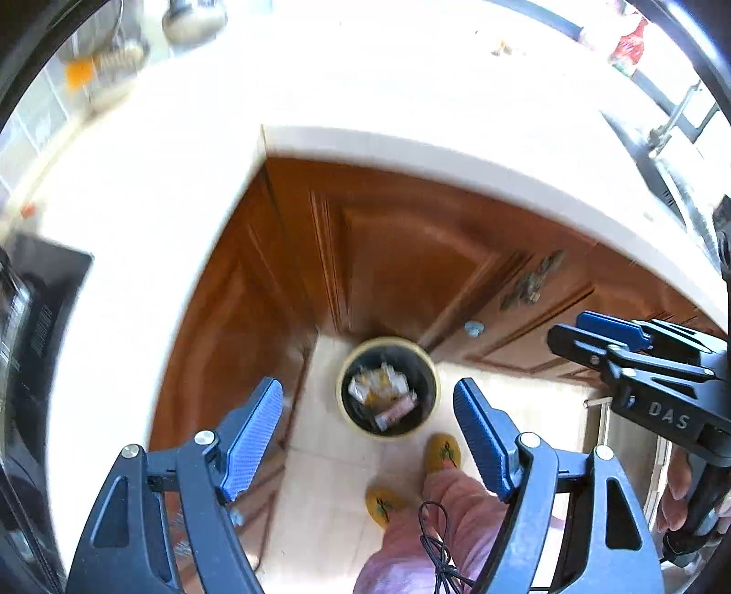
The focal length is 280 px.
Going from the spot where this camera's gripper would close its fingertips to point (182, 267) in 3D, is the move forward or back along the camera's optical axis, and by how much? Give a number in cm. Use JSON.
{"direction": "forward", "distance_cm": 3.4}

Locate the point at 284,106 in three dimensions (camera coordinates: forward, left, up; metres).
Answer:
(0.189, 0.068, 0.174)

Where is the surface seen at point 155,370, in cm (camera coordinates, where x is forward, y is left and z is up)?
(14.8, 14.0, -4.1)

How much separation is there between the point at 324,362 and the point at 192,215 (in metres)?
0.716

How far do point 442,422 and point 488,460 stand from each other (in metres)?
0.804

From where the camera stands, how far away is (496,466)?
66mm

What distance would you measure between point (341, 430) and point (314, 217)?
64.0cm

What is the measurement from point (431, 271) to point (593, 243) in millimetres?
225

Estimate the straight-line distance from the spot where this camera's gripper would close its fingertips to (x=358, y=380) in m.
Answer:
0.621

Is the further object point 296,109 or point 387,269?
point 387,269

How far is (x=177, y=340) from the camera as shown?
18.4 cm

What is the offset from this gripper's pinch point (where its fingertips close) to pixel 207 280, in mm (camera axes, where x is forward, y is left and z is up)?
(89, 137, 60)

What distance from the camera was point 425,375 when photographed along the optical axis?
26.57 inches

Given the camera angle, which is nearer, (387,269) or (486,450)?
(486,450)

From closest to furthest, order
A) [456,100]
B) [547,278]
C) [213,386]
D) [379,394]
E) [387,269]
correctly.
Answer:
[456,100] → [213,386] → [547,278] → [387,269] → [379,394]

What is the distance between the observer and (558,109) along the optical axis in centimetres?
22.6

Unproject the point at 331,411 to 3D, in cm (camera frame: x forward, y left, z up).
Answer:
(78.9, 9.6, -30.0)

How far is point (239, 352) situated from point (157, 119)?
28.2 cm

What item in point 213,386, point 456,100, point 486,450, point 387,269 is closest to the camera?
point 486,450

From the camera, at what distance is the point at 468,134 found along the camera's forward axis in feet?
0.590

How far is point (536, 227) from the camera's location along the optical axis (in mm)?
241

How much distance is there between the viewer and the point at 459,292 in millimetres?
419

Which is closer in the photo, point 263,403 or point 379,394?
point 263,403

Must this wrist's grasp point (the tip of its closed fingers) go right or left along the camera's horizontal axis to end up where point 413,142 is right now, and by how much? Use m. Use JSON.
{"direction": "right", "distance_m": 0.040}

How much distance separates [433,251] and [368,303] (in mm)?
236

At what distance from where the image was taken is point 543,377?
79.3cm

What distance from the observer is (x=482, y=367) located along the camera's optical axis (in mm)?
801
